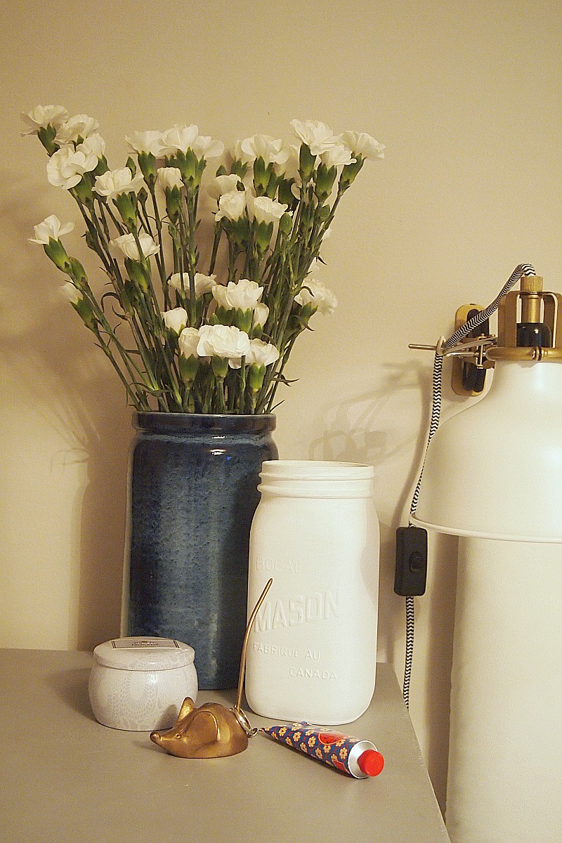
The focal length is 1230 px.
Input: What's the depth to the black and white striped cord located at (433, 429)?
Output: 0.994 metres
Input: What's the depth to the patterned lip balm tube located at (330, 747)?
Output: 0.762 metres
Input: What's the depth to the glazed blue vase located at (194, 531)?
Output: 0.884 metres
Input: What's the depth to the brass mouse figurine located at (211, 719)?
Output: 0.772 metres
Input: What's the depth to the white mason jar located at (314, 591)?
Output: 0.825 metres
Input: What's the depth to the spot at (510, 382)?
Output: 0.742 metres
